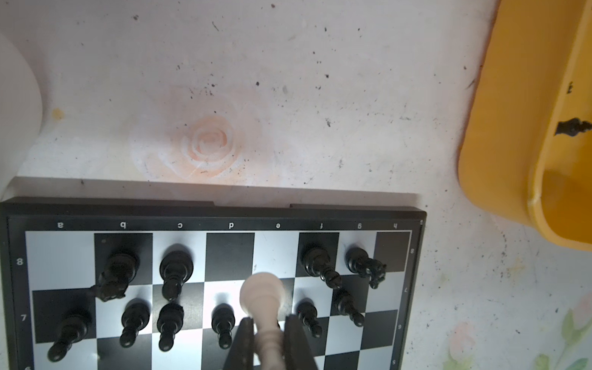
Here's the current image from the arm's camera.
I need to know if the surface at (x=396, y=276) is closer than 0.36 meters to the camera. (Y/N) Y
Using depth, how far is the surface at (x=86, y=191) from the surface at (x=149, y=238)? approx. 4.8 centimeters
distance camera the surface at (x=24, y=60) approx. 11.5 centimeters
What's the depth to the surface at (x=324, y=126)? approx. 19.3 centimeters
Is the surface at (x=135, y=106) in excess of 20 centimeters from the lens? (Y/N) N
